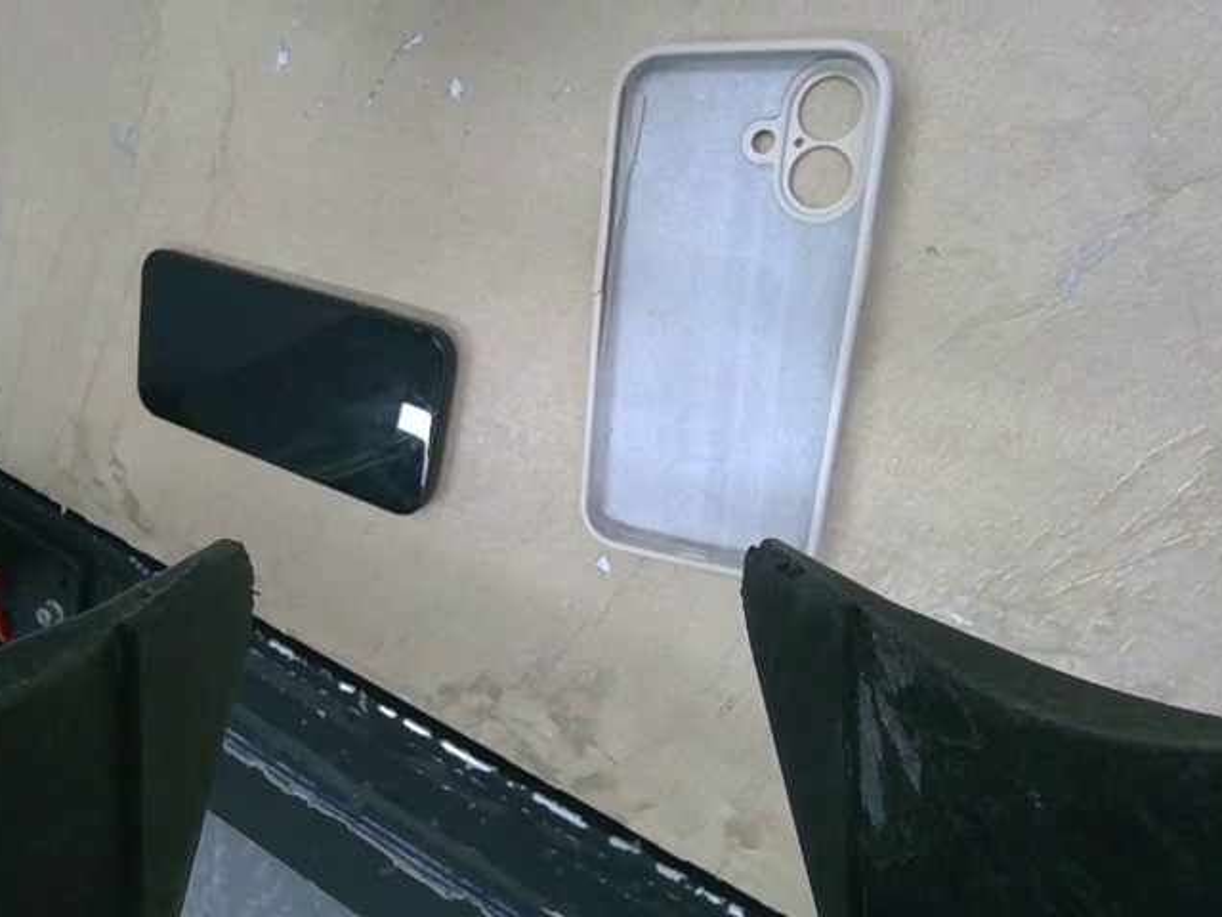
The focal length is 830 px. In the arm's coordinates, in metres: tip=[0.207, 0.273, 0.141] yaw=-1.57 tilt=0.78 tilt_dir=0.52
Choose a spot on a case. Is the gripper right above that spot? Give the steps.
Case: at (730, 239)
Going straight down, the gripper lands at: (686, 432)
Error right in the picture ≈ 0.011 m
Error up in the picture ≈ 0.058 m
Picture right, in the arm's axes = (cos(yaw), sin(yaw)) = (cos(-1.57), sin(-1.57)) = (0.001, -1.000)
Picture up, in the arm's axes = (-sin(yaw), cos(yaw)) = (1.000, 0.001)
Move = error right × picture right + error up × picture up = 0.011 × (0.001, -1.000) + 0.058 × (1.000, 0.001) = (0.058, -0.011) m
New position = tip + move = (0.207, 0.273) + (0.058, -0.011) = (0.265, 0.262) m
Length of the move = √(0.058² + (-0.011)²) = 0.059 m
Lined up (within 0.02 m)? 0.059 ≥ 0.02, so no
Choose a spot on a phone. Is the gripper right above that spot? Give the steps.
Phone: at (296, 373)
Going straight down, the gripper lands at: (686, 432)
Error right in the picture ≈ -0.146 m
Error up in the picture ≈ 0.012 m
Picture right, in the arm's axes = (cos(yaw), sin(yaw)) = (cos(-1.57), sin(-1.57)) = (0.001, -1.000)
Picture up, in the arm's axes = (-sin(yaw), cos(yaw)) = (1.000, 0.001)
Move = error right × picture right + error up × picture up = -0.146 × (0.001, -1.000) + 0.012 × (1.000, 0.001) = (0.012, 0.146) m
New position = tip + move = (0.207, 0.273) + (0.012, 0.146) = (0.219, 0.419) m
Length of the move = √(0.012² + 0.146²) = 0.146 m
Lined up (within 0.02 m)? 0.146 ≥ 0.02, so no
